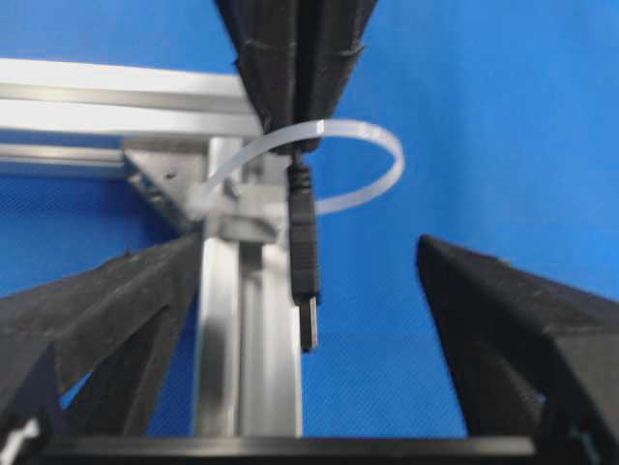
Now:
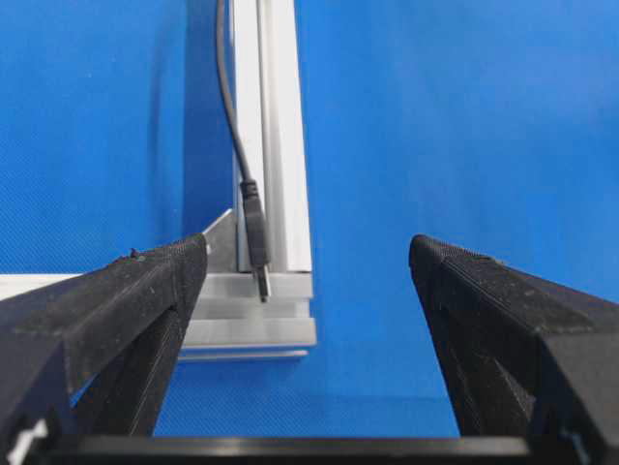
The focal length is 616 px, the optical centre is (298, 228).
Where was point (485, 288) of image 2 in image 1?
on the gripper
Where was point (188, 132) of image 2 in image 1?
out of view
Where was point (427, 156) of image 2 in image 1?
out of view
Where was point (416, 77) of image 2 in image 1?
out of view
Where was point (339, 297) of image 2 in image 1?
out of view
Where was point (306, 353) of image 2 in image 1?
out of view
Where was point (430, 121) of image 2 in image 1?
out of view
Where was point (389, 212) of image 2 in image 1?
out of view
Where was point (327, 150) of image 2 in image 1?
out of view
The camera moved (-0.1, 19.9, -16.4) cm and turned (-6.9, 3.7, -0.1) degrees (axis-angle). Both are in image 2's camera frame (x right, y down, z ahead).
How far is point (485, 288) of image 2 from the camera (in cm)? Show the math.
Match in image 1: it moves with the camera, so can't triangulate
Estimated depth: about 10.6 cm
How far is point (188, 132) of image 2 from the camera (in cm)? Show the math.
Match in image 1: out of view, so can't triangulate
Estimated depth: about 29.7 cm
